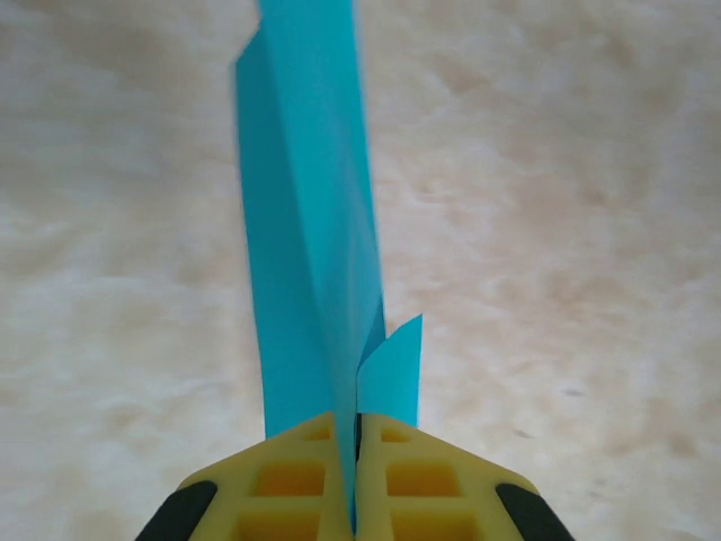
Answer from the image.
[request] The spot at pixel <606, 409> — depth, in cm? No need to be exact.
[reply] 33cm
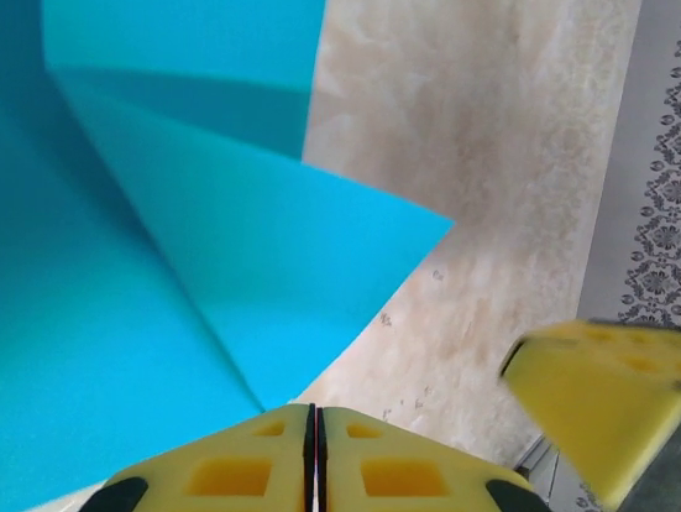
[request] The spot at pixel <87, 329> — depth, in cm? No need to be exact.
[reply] 11cm
